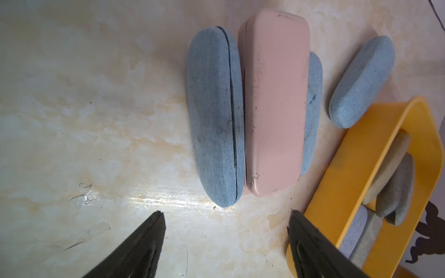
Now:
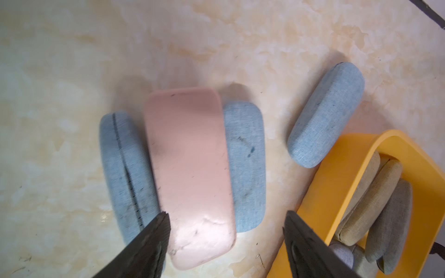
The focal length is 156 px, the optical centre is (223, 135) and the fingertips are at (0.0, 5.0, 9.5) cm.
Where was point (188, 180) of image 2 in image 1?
[277, 106]
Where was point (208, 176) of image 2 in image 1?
[292, 107]
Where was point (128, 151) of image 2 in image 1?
[234, 64]
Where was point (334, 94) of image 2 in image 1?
[376, 60]
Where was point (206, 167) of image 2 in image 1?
[292, 97]
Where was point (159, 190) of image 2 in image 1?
[255, 109]
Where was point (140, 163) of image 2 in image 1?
[240, 80]
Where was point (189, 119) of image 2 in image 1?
[288, 44]
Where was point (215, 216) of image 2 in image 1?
[291, 148]
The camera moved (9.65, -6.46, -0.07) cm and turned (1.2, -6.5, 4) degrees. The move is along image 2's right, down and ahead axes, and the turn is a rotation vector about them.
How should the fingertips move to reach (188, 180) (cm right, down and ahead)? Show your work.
Same point in image 1: (277, 106)
Lens distortion: small
Corrected for the turn = (277, 106) rotated by (-1.2, 6.5, -4) degrees = (295, 104)
Parallax in x = 295 - 188 = 107 px
Pixels from centre = 295 - 223 = 72 px
Depth = (focal length · move right - pixels from centre · move ahead) / parallax = (156 · 9.65 - 72 · (-0.07)) / 107 = (1505.4 - (-5.04)) / 107 = 1510.44 / 107 = 14.1 cm
Right of the camera ≈ -3.2 cm
Down from the camera ≈ 3.9 cm
Offset = (right, down, depth) - fingertips = (-3.2, 3.9, 14.1) - (0.0, 5.0, 9.5) = (-3.2, -1.1, 4.6) cm
Would closing now pinch that exact spot? no
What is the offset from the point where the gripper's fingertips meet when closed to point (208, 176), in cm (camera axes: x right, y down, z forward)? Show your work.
Same point in image 1: (292, 107)
Lens distortion: small
Corrected for the turn = (292, 107) rotated by (-1.2, 6.5, -4) degrees = (312, 103)
Parallax in x = 312 - 208 = 104 px
Pixels from centre = 312 - 223 = 89 px
Depth = (focal length · move right - pixels from centre · move ahead) / parallax = (156 · 9.65 - 89 · (-0.07)) / 104 = (1505.4 - (-6.23)) / 104 = 1511.63 / 104 = 14.5 cm
Right of the camera = (x - centre x) · depth / focal length = (208 - 223) · 14.5 / 156 = -1.4 cm
Down from the camera = (y - centre y) · depth / focal length = (176 - 135) · 14.5 / 156 = 3.8 cm
Offset = (right, down, depth) - fingertips = (-1.4, 3.8, 14.5) - (0.0, 5.0, 9.5) = (-1.4, -1.2, 5.0) cm
Would closing now pinch that exact spot? no
